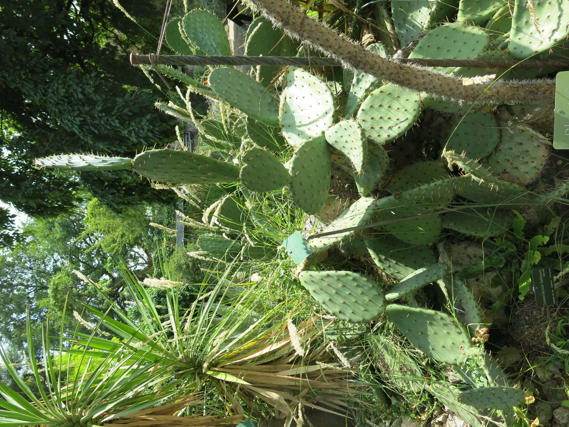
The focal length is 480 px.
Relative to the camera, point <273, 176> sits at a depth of 132.6 centimeters.
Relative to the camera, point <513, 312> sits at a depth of 152.8 centimeters.
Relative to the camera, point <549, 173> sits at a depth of 149.5 centimeters.
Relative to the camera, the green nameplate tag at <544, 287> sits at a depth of 139.9 centimeters.
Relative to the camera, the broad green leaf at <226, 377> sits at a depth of 153.6 centimeters.
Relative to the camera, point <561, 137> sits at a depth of 117.4 centimeters.
